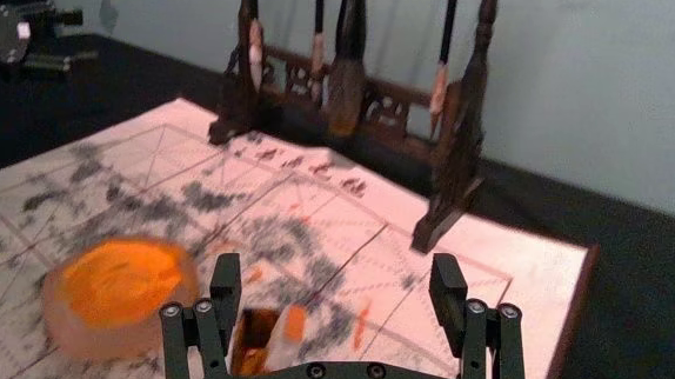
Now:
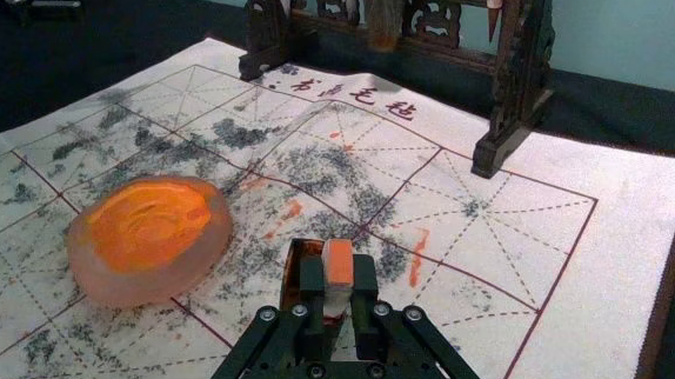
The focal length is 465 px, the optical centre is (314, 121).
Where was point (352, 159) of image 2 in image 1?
[308, 230]
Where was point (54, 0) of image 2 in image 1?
[46, 62]
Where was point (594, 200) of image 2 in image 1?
[509, 279]
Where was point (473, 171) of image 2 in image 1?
[412, 247]
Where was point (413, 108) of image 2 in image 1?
[364, 185]
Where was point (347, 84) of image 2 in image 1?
[307, 157]
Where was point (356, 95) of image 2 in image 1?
[315, 169]
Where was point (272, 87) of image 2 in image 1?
[238, 154]
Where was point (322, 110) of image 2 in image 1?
[284, 181]
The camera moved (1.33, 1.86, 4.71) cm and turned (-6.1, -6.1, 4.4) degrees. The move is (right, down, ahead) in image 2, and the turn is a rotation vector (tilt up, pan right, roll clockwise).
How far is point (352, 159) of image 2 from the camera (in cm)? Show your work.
In image 1: (308, 230)
Lens distortion: small
With the camera's turn undone = (308, 230) rotated by (6.1, 6.1, -4.4) degrees = (364, 178)
Disparity in y = 178 − 159 = 19 px
Pixels from centre = 178 − 121 = 57 px
Depth = (focal length × move down − pixels from centre × move ahead) / disparity = (465 × 1.86 − 57 × 4.71) / 19 = (864.9 − 268.47) / 19 = 596.43 / 19 = 31.4 cm
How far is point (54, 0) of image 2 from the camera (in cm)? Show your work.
In image 1: (46, 62)
Lens distortion: small
With the camera's turn undone = (46, 62) rotated by (6.1, 6.1, -4.4) degrees = (99, 34)
Disparity in x = 99 − 54 = 45 px
Pixels from centre = 99 − 314 = -215 px
Depth = (focal length × move right − pixels from centre × move ahead) / disparity = (465 × 1.33 − (-215) × 4.71) / 45 = (618.45 − (-1012.65)) / 45 = 1631.1 / 45 = 36.2 cm
